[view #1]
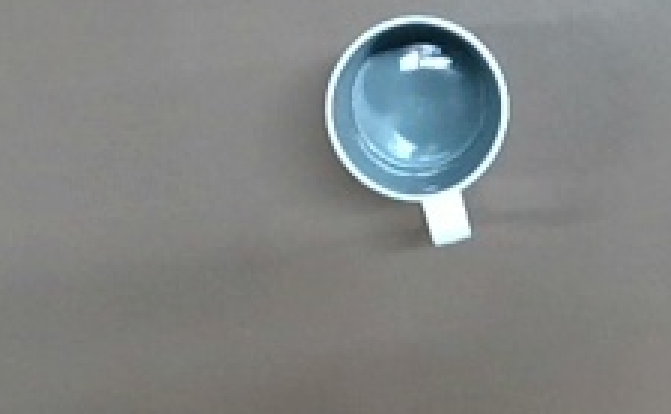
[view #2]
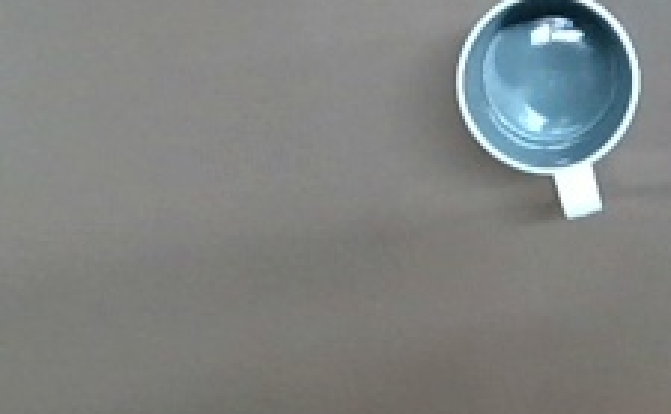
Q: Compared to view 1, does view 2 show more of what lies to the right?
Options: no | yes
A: no
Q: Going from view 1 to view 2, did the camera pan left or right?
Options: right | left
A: left
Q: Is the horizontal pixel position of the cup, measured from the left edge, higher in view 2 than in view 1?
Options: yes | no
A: yes
